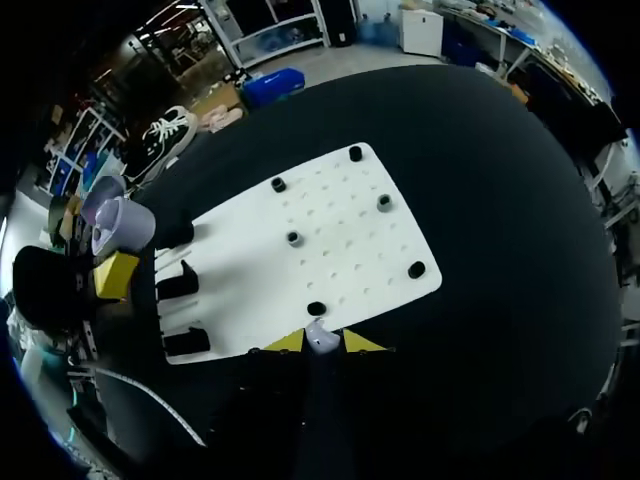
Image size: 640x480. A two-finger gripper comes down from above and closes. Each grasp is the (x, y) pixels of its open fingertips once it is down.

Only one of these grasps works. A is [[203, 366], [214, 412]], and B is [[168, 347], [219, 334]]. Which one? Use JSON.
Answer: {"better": "B", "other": "misses"}

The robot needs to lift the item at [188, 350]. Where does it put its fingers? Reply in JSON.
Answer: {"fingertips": [[186, 323], [196, 364]]}

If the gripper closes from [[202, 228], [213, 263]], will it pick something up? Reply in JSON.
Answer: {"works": false, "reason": "slips"}

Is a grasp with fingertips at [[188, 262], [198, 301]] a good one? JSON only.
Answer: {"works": true}

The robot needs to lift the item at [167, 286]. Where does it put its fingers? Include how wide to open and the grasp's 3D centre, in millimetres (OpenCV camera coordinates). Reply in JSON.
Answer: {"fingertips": [[175, 263], [182, 318]], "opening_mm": 63, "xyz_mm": [-158, 42, 186]}

